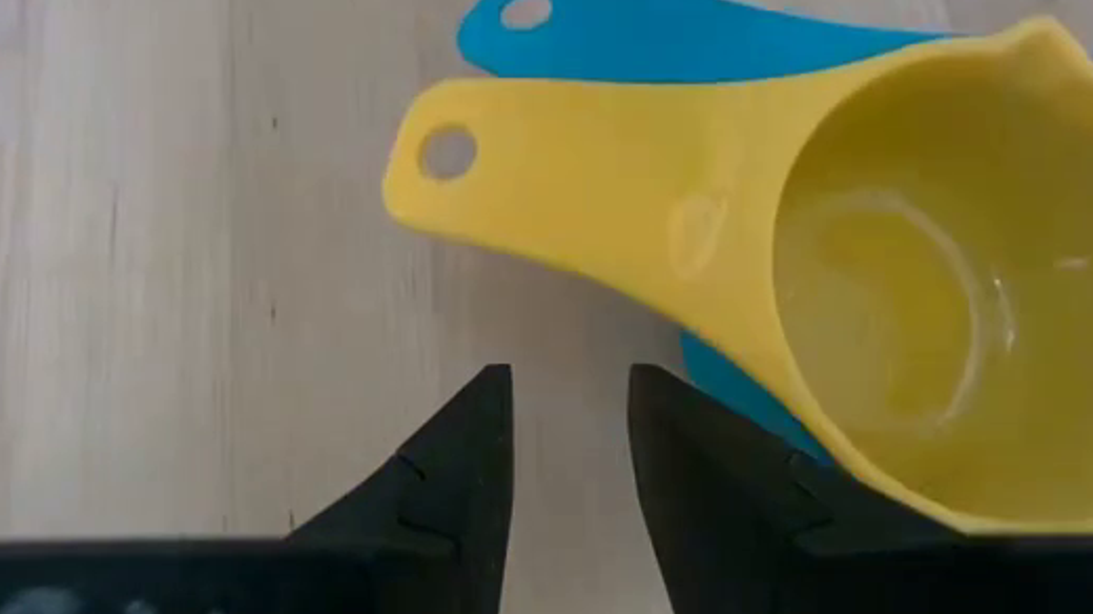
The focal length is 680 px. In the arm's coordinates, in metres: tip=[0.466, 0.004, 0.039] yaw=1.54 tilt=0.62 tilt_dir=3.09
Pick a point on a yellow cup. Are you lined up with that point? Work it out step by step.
Yellow cup: at (896, 217)
Going straight down, the gripper lands at: (557, 418)
Gap right in the image ≈ 0.072 m
Gap up in the image ≈ 0.041 m
Image right, in the arm's axes = (cos(yaw), sin(yaw)) = (cos(1.54), sin(1.54)) = (0.031, 1.000)
Image up, in the arm's axes = (-sin(yaw), cos(yaw)) = (-1.000, 0.031)
Move = gap right × image right + gap up × image up = 0.072 × (0.031, 1.000) + 0.041 × (-1.000, 0.031) = (-0.039, 0.073) m
Target = tip + move = (0.466, 0.004) + (-0.039, 0.073) = (0.427, 0.077) m
Distance to move = √((-0.039)² + 0.073²) = 0.083 m
Lined up (within 0.02 m)? 0.083 ≥ 0.02, so no
